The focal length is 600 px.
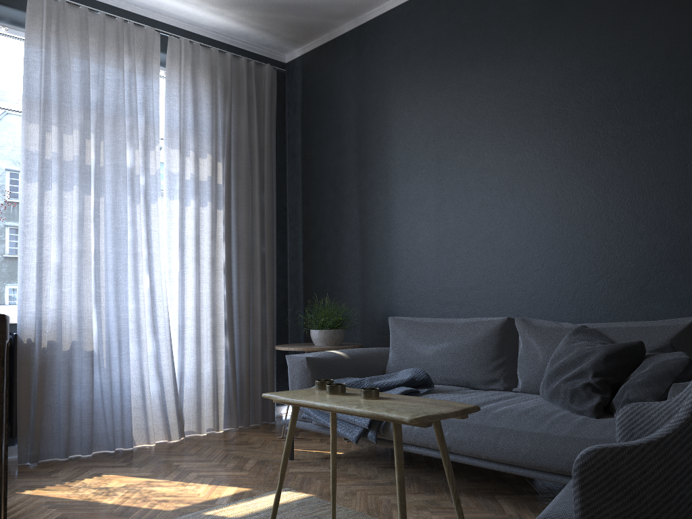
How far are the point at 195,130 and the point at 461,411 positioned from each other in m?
3.18

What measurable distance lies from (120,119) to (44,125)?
0.47m

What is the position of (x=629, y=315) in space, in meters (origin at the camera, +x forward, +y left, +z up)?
(2.95, -1.39, -0.23)

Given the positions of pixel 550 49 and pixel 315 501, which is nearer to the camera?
pixel 315 501

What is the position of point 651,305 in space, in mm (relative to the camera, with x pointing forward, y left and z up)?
(2872, -1466, -173)

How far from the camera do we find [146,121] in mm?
3979

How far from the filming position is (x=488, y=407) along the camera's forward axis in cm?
263

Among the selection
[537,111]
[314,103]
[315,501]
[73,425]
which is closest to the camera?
[315,501]

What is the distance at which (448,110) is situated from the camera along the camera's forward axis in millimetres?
3809

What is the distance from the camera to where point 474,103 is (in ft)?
12.0

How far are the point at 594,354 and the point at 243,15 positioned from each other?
3.43 meters

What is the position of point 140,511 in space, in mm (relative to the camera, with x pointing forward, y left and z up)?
(2567, 882, -1038)

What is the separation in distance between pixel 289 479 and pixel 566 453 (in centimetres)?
143

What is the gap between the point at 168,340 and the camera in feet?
13.1

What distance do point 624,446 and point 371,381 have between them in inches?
78.8

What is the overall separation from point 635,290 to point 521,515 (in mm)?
1244

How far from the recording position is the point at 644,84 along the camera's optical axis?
115 inches

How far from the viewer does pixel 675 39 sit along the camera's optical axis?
2.83 meters

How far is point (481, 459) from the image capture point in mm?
2471

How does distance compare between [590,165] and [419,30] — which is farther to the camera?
[419,30]

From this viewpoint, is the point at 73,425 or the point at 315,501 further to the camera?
the point at 73,425

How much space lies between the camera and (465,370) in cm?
317

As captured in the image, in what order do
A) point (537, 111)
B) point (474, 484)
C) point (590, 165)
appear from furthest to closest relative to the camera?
point (537, 111), point (590, 165), point (474, 484)
